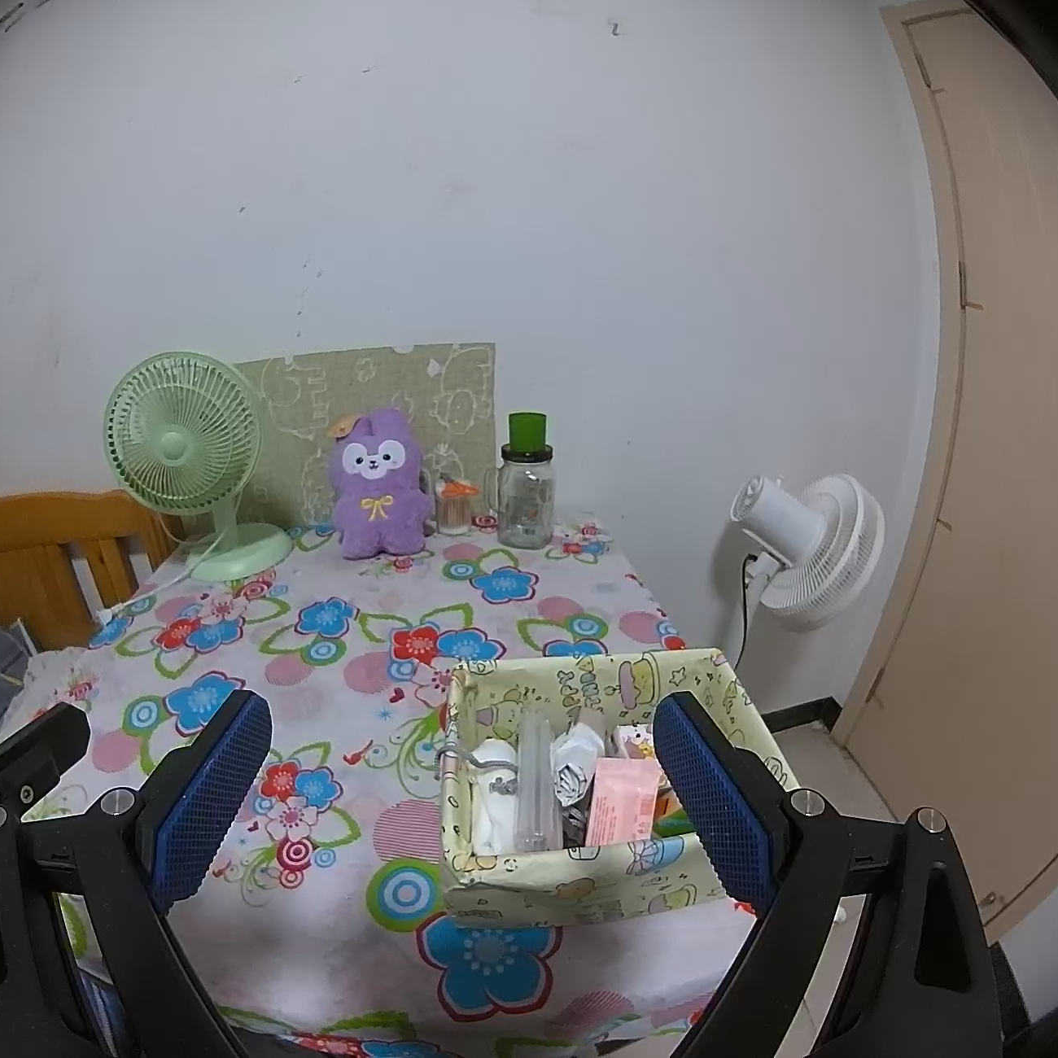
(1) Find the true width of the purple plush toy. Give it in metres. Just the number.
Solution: 0.127
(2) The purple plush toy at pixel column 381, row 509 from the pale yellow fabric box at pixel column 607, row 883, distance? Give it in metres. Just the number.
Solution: 0.572
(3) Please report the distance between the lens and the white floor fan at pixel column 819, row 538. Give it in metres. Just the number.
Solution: 0.681
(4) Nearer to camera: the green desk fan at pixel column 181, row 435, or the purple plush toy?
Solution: green desk fan
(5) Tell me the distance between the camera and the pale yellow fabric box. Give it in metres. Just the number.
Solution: 0.199
